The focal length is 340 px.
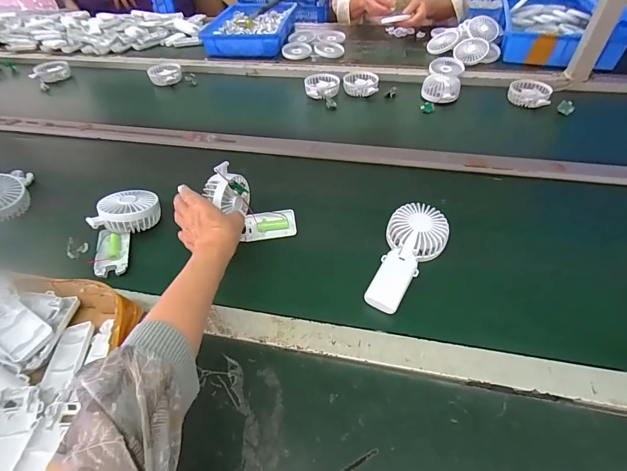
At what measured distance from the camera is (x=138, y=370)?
9.62 inches

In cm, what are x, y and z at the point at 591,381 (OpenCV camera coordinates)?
(30.6, 16.0, 37.0)

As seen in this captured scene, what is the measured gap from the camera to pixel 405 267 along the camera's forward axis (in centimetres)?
46.2

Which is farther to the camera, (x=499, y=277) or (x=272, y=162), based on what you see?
(x=272, y=162)

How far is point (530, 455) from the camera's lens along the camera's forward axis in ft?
1.106

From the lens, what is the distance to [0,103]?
1098 mm

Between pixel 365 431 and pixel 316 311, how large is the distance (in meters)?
0.190

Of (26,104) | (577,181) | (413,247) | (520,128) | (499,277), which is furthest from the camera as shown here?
(26,104)

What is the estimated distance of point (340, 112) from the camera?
856 mm

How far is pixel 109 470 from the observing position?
19.2 cm

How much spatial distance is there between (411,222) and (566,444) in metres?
0.299

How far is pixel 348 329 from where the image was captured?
42.4cm

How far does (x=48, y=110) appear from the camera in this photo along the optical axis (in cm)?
108.6

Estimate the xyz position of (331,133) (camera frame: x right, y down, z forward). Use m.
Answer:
(0.047, -0.267, 0.881)

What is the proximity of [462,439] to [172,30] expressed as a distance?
4.391ft

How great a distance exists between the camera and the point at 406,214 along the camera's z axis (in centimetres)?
50.4

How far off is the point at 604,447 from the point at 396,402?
8.14 inches

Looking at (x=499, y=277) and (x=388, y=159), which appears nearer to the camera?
(x=499, y=277)

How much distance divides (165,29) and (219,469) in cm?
126.4

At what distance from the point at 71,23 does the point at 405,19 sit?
1.108 metres

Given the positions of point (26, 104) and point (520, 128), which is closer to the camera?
point (520, 128)

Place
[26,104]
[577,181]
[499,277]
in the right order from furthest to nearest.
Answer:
[26,104] > [577,181] > [499,277]

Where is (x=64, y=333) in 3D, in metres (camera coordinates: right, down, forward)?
(-0.310, 0.122, 0.420)
